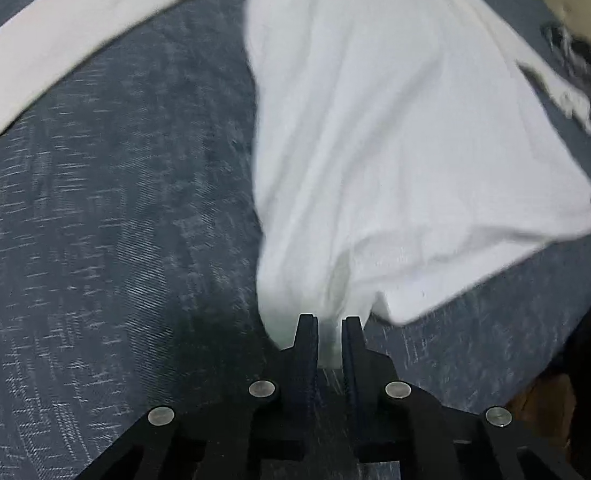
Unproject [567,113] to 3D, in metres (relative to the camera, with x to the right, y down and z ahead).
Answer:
(0.467, -0.221, 0.392)

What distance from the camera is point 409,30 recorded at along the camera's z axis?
0.909ft

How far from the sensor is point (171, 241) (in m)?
0.169

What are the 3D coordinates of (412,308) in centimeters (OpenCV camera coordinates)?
(7.0, 4.2, 18.7)

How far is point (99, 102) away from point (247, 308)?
6.41 inches

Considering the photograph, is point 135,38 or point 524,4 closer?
point 135,38

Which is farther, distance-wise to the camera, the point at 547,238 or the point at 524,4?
the point at 524,4

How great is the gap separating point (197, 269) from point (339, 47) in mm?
205

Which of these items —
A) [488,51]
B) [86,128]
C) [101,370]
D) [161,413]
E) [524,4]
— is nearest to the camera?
[161,413]

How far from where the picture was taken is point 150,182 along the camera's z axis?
0.568 feet

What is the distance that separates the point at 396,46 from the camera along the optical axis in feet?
0.847

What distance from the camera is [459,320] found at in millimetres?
200

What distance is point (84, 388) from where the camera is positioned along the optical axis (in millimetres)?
128

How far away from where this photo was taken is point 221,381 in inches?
5.96

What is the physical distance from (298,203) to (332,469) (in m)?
0.150

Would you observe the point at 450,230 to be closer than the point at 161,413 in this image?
No

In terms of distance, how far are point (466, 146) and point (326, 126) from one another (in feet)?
0.426

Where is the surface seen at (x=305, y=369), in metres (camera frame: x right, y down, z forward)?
(0.002, 0.037, 0.089)

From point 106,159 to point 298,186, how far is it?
0.118 metres

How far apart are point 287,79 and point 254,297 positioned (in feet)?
0.484

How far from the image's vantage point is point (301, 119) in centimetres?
20.1

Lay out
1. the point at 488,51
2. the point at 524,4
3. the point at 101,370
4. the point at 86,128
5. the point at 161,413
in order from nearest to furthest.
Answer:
1. the point at 161,413
2. the point at 101,370
3. the point at 86,128
4. the point at 488,51
5. the point at 524,4

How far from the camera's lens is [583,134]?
1.304 ft
